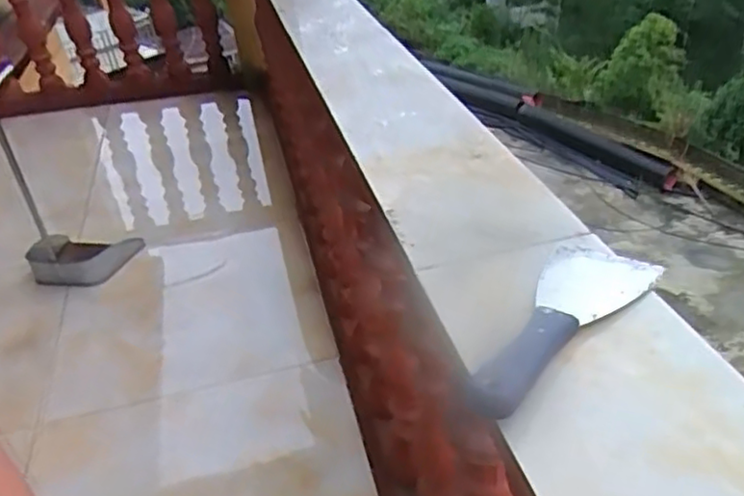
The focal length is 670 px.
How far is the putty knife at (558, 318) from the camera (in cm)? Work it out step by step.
Edge pixels: (468, 402), (629, 258)
Actual span across the line of sight ≈ 16.0 cm
Span in pixels = √((629 − 468)² + (402 − 258)²) = 216 px
Distance from the camera = focal length × actual span ÷ span in pixels = 670 × 16.0 ÷ 216 = 49.6 cm
